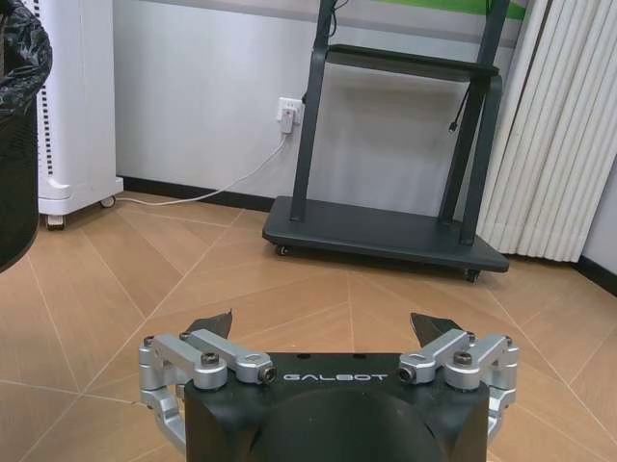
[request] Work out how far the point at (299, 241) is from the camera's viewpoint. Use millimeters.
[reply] 1026 mm.
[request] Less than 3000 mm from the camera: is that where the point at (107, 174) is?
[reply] Yes.
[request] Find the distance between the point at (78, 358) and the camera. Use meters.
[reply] 0.593 m.
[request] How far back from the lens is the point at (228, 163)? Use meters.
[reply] 1.456 m.
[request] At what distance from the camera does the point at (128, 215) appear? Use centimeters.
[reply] 125.6 cm.
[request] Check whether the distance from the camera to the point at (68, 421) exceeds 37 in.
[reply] No.
